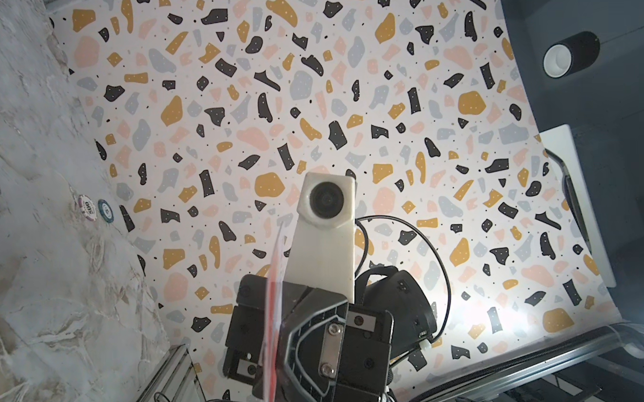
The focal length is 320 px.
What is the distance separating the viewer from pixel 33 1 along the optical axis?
1.700 ft

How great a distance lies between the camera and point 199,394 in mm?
624

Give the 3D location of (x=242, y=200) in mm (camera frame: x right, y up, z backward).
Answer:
(-181, -1, -698)

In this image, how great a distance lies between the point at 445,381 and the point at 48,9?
1.127 metres

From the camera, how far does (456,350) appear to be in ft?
2.488

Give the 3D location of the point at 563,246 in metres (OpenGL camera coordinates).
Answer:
(0.539, -0.104, -0.833)

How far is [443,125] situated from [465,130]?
0.053 meters

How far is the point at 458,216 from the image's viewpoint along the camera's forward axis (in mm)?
800

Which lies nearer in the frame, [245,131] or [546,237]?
[245,131]

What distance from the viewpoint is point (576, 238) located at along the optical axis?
0.841m

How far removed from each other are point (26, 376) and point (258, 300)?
240mm

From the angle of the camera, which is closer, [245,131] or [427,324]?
[427,324]

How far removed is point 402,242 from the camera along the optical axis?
767 millimetres

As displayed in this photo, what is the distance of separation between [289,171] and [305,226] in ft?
1.693

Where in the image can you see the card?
[274, 292]

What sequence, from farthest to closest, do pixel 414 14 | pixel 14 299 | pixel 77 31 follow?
pixel 414 14, pixel 77 31, pixel 14 299

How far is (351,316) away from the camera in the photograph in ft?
0.676

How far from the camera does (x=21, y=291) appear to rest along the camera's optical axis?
10.33 inches
